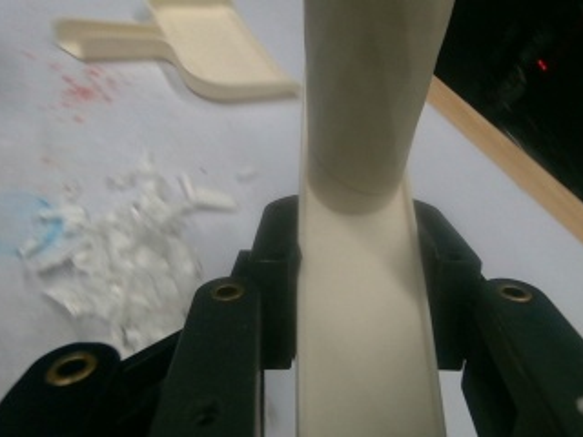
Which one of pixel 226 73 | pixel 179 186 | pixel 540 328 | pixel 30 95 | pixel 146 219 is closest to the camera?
pixel 540 328

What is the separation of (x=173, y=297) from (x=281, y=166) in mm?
134

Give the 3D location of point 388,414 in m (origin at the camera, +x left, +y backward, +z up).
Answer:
(-0.017, -0.068, -0.034)

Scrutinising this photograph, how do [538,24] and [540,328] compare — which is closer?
[540,328]

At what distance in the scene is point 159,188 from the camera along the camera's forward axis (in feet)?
0.874

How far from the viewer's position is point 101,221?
0.240m

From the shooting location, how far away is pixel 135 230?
0.791 feet

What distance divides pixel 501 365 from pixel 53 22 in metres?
0.434

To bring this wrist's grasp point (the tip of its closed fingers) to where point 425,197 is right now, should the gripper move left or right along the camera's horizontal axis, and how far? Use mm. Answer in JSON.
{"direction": "right", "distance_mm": 95}

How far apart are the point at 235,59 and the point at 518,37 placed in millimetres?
1569

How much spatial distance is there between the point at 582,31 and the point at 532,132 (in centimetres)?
41.6

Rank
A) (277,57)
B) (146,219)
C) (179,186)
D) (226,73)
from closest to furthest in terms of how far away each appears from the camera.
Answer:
(146,219), (179,186), (226,73), (277,57)

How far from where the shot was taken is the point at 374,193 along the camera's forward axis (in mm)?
95

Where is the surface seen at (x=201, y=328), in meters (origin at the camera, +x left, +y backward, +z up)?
(0.014, -0.064, -0.018)

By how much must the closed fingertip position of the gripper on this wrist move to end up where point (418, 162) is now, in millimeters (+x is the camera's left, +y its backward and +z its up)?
(-99, -240, 57)

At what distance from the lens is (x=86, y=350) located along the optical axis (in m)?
0.064

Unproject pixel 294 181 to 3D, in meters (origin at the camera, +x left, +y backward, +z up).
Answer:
(-0.003, -0.300, 0.028)

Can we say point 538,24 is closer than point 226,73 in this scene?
No

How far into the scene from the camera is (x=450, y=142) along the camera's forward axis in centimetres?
38.8

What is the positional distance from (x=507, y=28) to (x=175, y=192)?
1.636 m

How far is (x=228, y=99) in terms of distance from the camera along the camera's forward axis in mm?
342

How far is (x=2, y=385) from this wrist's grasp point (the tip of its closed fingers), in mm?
167

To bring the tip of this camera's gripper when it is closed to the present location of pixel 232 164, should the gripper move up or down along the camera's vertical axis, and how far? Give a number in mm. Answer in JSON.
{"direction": "up", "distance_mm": 46}

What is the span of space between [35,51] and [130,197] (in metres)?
0.176

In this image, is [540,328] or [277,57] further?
[277,57]

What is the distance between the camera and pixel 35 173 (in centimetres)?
25.3

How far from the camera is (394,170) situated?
9.2cm
